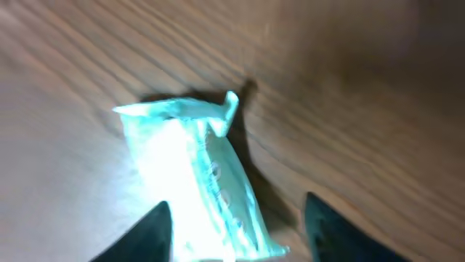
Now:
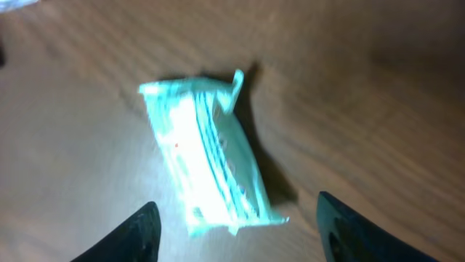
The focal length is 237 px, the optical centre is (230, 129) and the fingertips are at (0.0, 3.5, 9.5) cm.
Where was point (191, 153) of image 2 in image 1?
[181, 184]
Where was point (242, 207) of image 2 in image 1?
[239, 240]
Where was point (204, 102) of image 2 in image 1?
[194, 130]
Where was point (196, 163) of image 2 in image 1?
[187, 191]
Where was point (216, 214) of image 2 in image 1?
[209, 248]
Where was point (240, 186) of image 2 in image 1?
[237, 219]
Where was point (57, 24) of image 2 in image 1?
[16, 34]
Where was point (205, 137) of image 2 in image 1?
[196, 168]
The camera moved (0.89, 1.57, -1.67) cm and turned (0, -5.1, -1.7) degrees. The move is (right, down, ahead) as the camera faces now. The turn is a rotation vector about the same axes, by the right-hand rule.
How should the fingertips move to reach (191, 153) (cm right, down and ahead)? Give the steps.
Match in image 1: (181, 184)
Lens distortion: small
With the camera's turn undone = (181, 184) rotated by (0, 5.1, 1.7) degrees = (201, 182)
Parallax in y = 182 - 153 = 29 px
Pixels from centre = 182 - 129 = 53 px
Depth = (focal length · move down - pixels from centre · move ahead) / parallax = (237 · 1.57 - 53 · (-1.67)) / 29 = (372.09 - (-88.51)) / 29 = 460.6 / 29 = 15.9 cm
Right of the camera = (x - centre x) · depth / focal length = (191 - 230) · 15.9 / 237 = -2.6 cm
Down from the camera = (y - centre y) · depth / focal length = (153 - 129) · 15.9 / 237 = 1.6 cm
Offset = (right, down, depth) - fingertips = (-2.6, 1.6, 15.9) - (0.0, 3.5, 9.5) = (-2.6, -1.9, 6.4) cm
Would the fingertips close on that exact spot? no
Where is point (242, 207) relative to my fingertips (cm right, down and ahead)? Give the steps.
Match in image 1: (239, 240)
Lens distortion: small
With the camera's turn undone = (239, 240) rotated by (0, 5.1, 1.7) degrees = (257, 241)
Parallax in y = 241 - 207 = 34 px
Pixels from centre = 241 - 129 = 112 px
Depth = (focal length · move down - pixels from centre · move ahead) / parallax = (237 · 1.57 - 112 · (-1.67)) / 34 = (372.09 - (-187.04)) / 34 = 559.13 / 34 = 16.4 cm
Right of the camera = (x - centre x) · depth / focal length = (242 - 230) · 16.4 / 237 = 0.8 cm
Down from the camera = (y - centre y) · depth / focal length = (207 - 129) · 16.4 / 237 = 5.4 cm
Offset = (right, down, depth) - fingertips = (0.8, 5.4, 16.4) - (0.0, 3.5, 9.5) = (0.8, 1.9, 6.9) cm
Would the fingertips close on that exact spot? no
